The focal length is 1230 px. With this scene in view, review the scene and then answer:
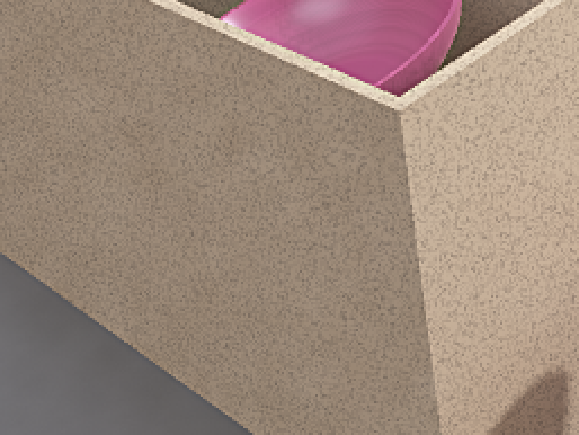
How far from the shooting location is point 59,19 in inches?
18.59

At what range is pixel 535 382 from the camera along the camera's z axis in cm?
45.0

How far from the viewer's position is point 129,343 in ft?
2.005

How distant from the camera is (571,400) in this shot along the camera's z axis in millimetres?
477
